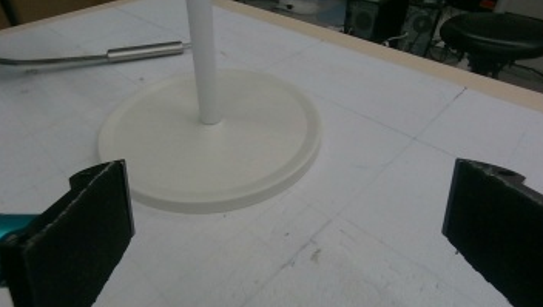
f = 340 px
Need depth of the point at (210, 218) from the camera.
Maybe 24.2 cm.
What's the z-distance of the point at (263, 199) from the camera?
Close to 25.5 cm.
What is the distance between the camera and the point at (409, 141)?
Around 31.6 cm.
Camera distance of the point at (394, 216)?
Estimated at 24.7 cm.
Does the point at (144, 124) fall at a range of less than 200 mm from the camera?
No
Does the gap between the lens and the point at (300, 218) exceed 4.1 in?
Yes
